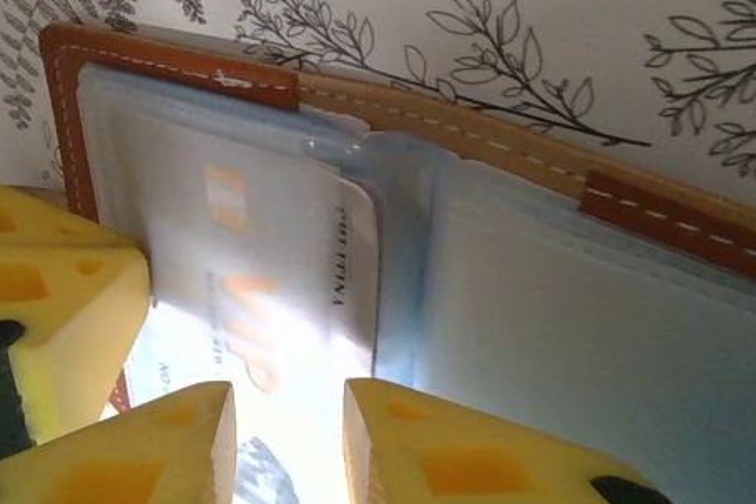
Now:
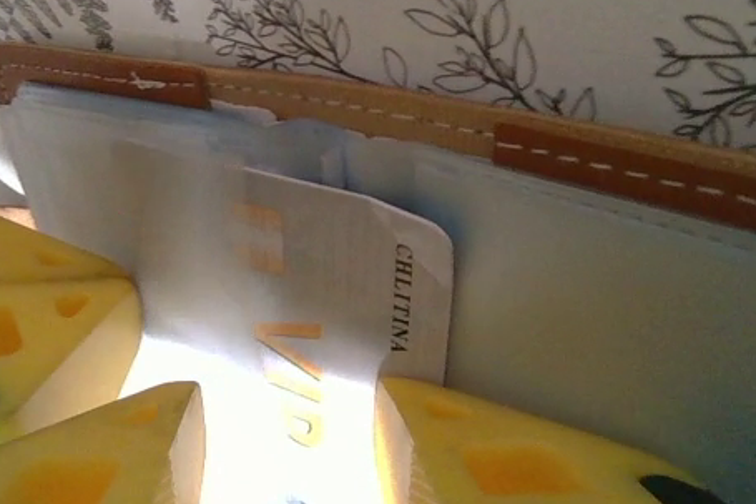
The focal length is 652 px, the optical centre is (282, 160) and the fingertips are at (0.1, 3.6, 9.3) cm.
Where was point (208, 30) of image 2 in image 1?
[236, 31]
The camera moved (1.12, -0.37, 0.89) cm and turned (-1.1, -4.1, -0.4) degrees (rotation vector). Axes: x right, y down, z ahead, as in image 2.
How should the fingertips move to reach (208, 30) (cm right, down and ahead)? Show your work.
In image 1: (236, 31)
Lens distortion: small
Corrected for the turn = (236, 31) rotated by (1.1, 4.1, 0.4) degrees = (284, 18)
Parallax in x = 284 - 208 = 76 px
Pixels from centre = 284 - 282 = 2 px
Depth = (focal length × move right - pixels from centre × move ahead) / parallax = (652 × 1.12 - 2 × 0.89) / 76 = (730.24 - 1.78) / 76 = 728.46 / 76 = 9.6 cm
Right of the camera = (x - centre x) × depth / focal length = (208 - 282) × 9.6 / 652 = -1.1 cm
Down from the camera = (y - centre y) × depth / focal length = (30 - 160) × 9.6 / 652 = -1.9 cm
Offset = (right, down, depth) - fingertips = (-1.1, -1.9, 9.6) - (0.1, 3.6, 9.3) = (-1.2, -5.5, 0.3) cm
Would the fingertips close on that exact spot? no
